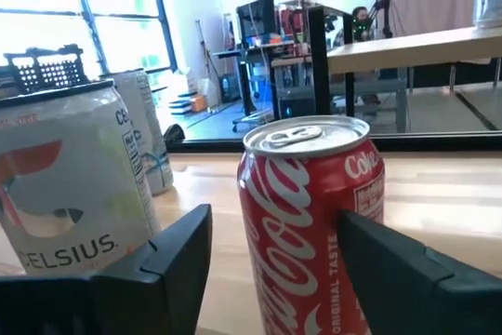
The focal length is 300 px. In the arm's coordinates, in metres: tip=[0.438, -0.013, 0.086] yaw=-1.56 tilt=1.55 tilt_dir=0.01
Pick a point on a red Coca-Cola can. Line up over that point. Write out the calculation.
Red Coca-Cola can: at (309, 234)
Going straight down, the gripper lands at: (282, 218)
Error right in the image: about 0.008 m
Error up in the image: about -0.006 m
Image right, in the arm's axes = (cos(yaw), sin(yaw)) = (cos(-1.56), sin(-1.56)) = (0.011, -1.000)
Image up, in the arm's axes = (-sin(yaw), cos(yaw)) = (1.000, 0.011)
Move = error right * image right + error up * image up = 0.008 * (0.011, -1.000) + (-0.006) * (1.000, 0.011) = (-0.006, -0.008) m
Target = tip + move = (0.438, -0.013) + (-0.006, -0.008) = (0.432, -0.021) m
Length of the move = sqrt((-0.006)^2 + (-0.008)^2) = 0.010 m
Lined up before moving (within 0.02 m)? 0.010 < 0.02, so yes
